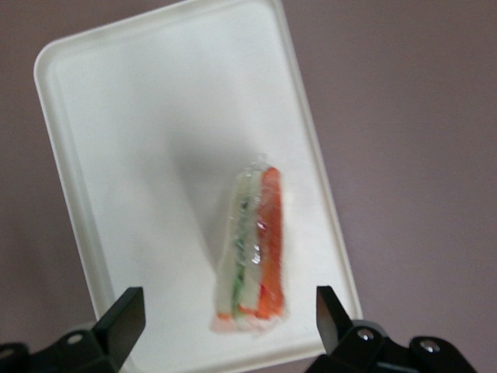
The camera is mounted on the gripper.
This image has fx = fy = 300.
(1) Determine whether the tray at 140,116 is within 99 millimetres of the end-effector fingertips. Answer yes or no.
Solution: no
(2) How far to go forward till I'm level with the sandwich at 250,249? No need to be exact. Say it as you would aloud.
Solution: eighty-six millimetres
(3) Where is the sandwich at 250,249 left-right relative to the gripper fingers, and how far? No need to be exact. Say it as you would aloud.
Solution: eight millimetres right
